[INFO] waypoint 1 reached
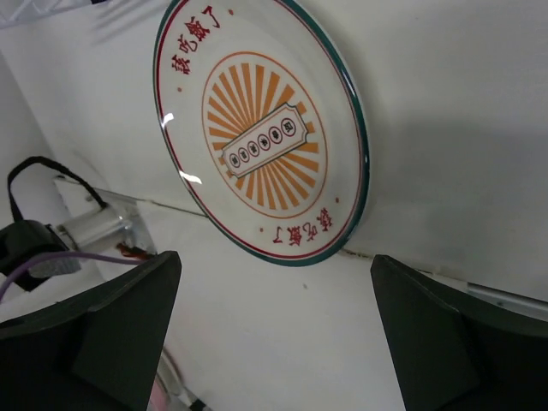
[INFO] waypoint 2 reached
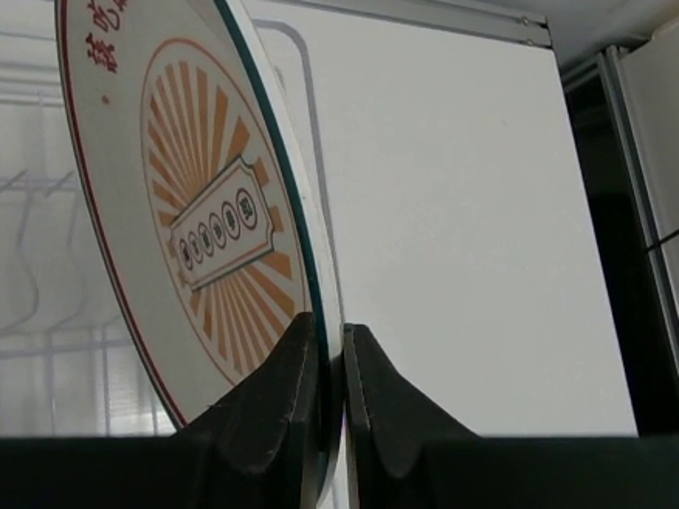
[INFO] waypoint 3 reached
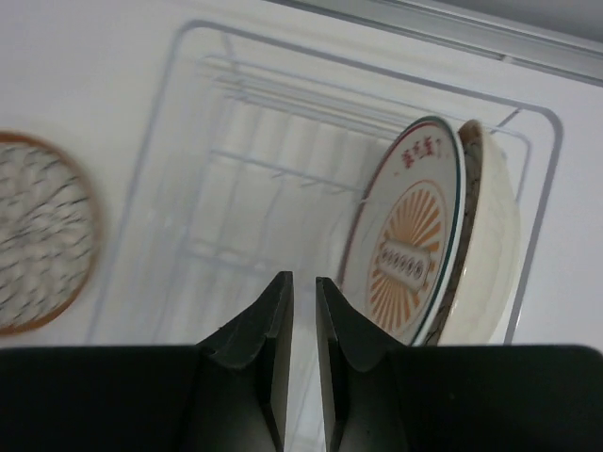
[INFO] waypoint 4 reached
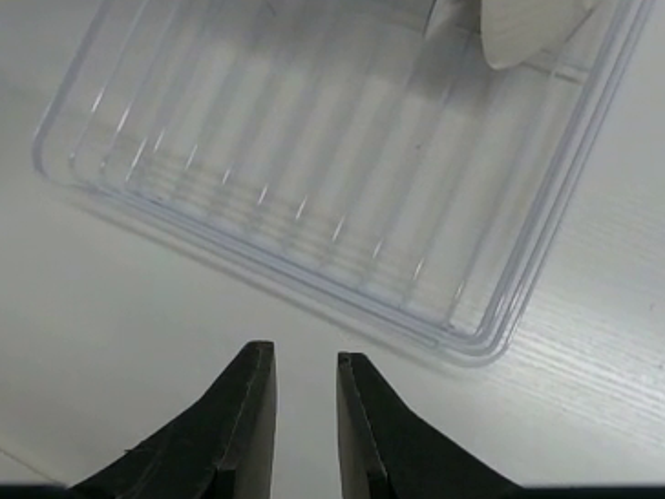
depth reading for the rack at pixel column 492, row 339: 473 mm
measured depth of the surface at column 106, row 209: 542 mm
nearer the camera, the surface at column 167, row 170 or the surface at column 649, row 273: the surface at column 649, row 273
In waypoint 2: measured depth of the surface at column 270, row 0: 538 mm
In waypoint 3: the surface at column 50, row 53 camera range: 405 mm
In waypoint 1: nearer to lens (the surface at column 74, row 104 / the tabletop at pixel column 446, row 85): the tabletop at pixel column 446, row 85
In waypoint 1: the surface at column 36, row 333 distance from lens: 61 mm
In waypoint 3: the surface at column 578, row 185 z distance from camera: 383 mm
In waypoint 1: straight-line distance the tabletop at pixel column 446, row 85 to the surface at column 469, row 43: 18 mm
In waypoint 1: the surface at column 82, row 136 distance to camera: 496 mm
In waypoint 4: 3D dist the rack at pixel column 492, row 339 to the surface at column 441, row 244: 72 mm
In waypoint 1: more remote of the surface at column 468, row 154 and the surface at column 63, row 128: the surface at column 63, row 128
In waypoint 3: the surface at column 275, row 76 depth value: 397 mm
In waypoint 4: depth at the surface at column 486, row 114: 498 mm
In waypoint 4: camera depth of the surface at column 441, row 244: 490 mm
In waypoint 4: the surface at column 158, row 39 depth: 559 mm
